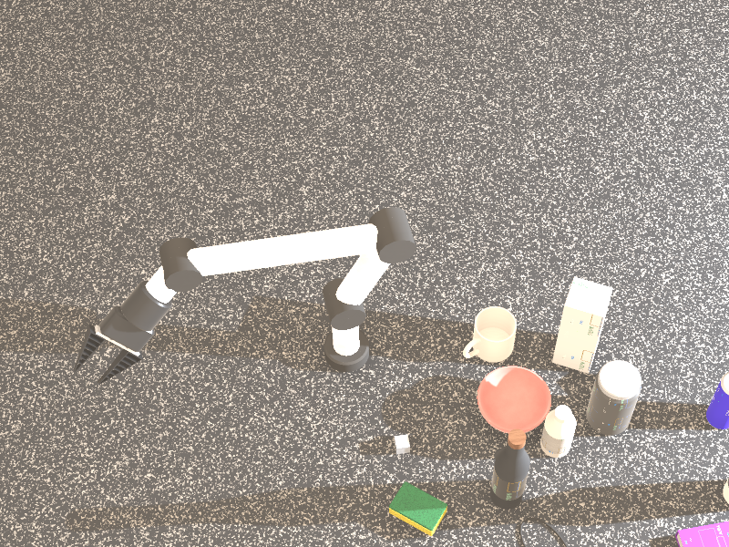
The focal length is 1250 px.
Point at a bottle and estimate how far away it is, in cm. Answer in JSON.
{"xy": [510, 471], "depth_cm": 213.8}
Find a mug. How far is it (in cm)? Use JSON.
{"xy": [492, 335], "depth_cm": 245.9}
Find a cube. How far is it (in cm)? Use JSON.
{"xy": [402, 444], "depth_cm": 230.7}
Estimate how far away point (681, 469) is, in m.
2.297
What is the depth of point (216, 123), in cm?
278.0
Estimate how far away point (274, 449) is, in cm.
233.3
